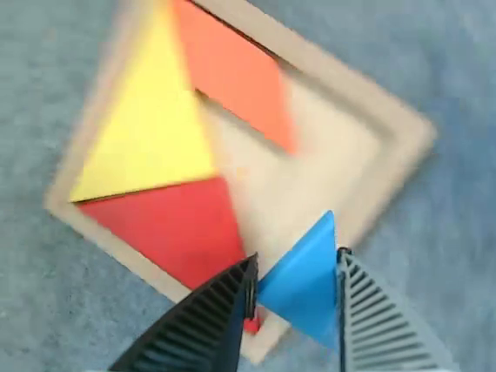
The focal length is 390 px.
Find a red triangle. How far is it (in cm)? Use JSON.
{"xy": [183, 226], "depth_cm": 16.8}
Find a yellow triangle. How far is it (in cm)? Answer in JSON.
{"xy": [151, 144], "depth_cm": 16.3}
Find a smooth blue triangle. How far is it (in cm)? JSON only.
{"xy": [298, 289], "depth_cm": 12.2}
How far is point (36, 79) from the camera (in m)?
0.175
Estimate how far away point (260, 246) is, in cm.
16.9
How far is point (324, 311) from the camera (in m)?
0.125
